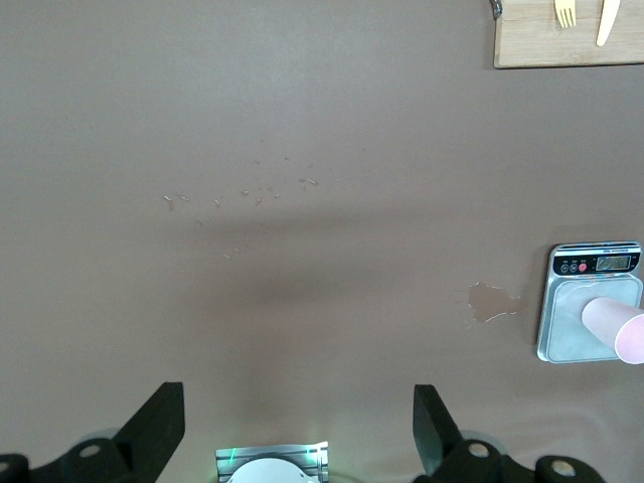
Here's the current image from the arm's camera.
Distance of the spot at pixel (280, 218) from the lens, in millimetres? ~564 mm
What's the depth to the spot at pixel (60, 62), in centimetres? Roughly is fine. ~49 cm
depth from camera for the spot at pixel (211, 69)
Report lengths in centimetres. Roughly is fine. ~50 cm
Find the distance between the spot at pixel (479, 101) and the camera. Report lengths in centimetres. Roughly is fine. ~54 cm
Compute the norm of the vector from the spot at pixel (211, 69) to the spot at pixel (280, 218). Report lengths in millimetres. ~215 mm
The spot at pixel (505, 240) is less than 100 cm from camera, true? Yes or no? yes
